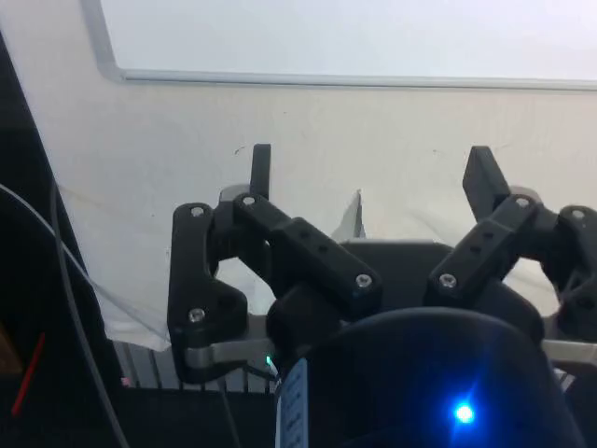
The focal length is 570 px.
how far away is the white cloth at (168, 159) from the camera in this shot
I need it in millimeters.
660 mm
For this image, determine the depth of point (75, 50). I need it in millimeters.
563 mm
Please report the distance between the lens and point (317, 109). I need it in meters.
0.606 m
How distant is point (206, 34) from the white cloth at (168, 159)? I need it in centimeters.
16.8 cm
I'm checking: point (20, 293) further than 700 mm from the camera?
Yes
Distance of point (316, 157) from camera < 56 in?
Yes
